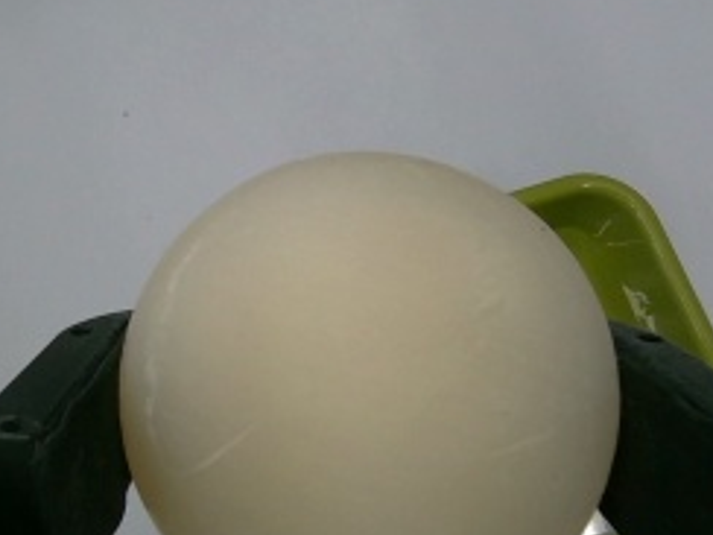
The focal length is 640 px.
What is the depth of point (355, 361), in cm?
7.5
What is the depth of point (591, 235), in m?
0.20
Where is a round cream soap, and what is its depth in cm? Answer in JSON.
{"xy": [372, 387], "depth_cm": 7.5}
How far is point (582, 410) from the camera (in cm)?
7.7
